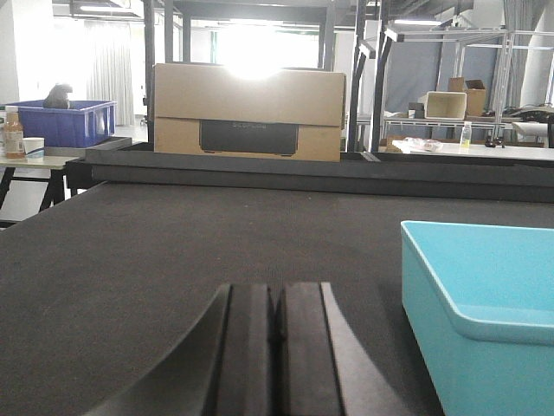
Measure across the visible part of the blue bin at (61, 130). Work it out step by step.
Physical size: about 16.0 cm
Opposite edges: (61, 109), (61, 146)
Size in the image = 146 - 109 = 37 px
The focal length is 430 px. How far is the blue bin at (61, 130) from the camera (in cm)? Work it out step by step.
Depth = focal length * physical size / size in the image = 430 * 16.0 / 37 = 185.9 cm
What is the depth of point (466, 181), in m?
1.00
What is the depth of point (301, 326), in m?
0.09
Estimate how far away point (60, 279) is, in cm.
51.3
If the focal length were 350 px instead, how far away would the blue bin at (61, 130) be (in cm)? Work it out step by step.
Depth = focal length * physical size / size in the image = 350 * 16.0 / 37 = 151.4 cm
